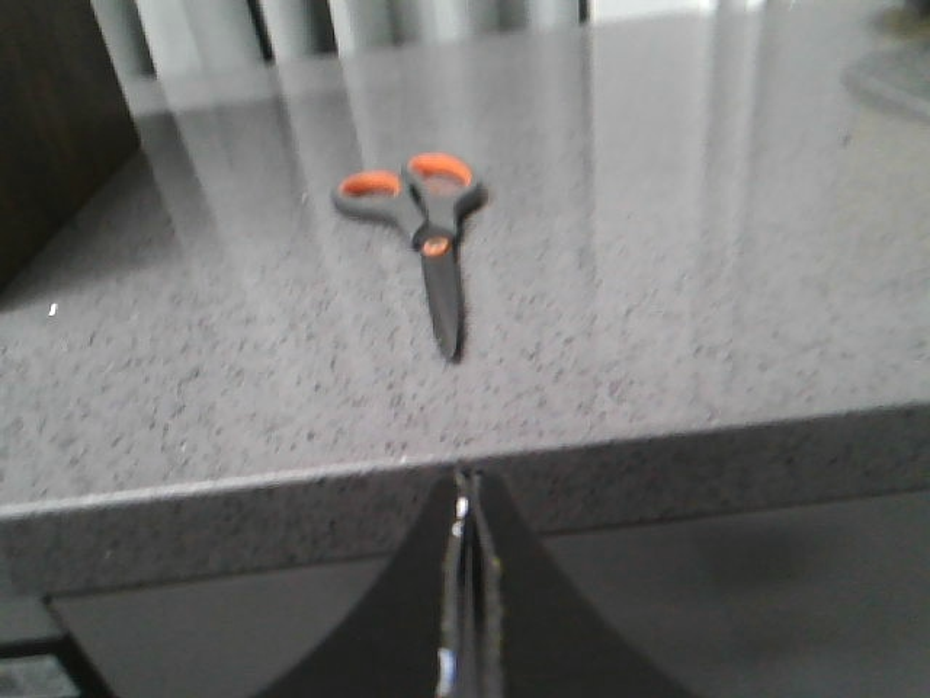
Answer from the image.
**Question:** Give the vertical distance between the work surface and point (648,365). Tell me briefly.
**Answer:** Measured up from the work surface, point (648,365) is at 0 mm.

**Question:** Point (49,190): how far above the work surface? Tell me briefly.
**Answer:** Point (49,190) is 23 mm above the work surface.

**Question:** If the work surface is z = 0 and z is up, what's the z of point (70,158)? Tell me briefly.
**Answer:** Relative to the work surface, the height of point (70,158) is 29 mm.

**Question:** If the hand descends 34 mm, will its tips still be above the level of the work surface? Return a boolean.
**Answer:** true

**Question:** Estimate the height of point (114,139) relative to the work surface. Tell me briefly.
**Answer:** Relative to the work surface, the height of point (114,139) is 19 mm.

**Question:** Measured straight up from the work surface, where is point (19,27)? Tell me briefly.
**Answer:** Relative to the work surface, the height of point (19,27) is 101 mm.

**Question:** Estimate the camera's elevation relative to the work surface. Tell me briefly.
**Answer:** The camera is 148 mm above the work surface.

